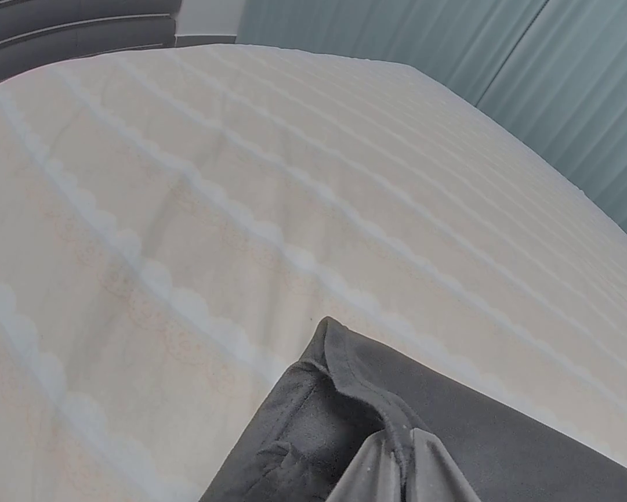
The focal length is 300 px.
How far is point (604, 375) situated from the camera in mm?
210

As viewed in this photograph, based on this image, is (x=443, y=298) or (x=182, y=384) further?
(x=443, y=298)

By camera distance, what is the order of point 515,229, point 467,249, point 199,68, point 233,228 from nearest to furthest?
point 233,228 < point 467,249 < point 515,229 < point 199,68

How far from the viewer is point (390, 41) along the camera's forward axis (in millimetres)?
1352

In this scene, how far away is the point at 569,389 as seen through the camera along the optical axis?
18.8 centimetres

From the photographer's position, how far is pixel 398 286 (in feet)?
0.730

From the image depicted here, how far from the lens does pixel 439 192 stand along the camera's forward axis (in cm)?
35.4

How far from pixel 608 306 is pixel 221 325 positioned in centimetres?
52.9

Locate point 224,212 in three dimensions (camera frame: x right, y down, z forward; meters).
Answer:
(-0.065, -0.028, 0.226)

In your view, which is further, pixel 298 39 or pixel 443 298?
pixel 298 39

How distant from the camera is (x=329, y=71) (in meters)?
0.588

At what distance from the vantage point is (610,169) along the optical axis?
0.922m

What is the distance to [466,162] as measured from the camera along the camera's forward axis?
1.554 feet

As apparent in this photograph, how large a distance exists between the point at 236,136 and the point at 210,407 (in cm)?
25.1

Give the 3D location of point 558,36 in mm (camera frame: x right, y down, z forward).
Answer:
(937, -967, 844)

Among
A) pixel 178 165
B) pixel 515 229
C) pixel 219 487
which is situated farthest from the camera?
pixel 515 229

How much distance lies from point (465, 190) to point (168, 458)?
1.417 ft

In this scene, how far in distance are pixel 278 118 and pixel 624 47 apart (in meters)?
1.464

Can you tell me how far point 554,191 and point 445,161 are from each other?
473 millimetres

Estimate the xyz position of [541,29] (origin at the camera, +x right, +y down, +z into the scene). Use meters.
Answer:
(0.875, -0.998, 0.880)

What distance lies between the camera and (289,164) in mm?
294

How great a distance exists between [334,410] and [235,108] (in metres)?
0.339

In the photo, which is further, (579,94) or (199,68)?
(579,94)
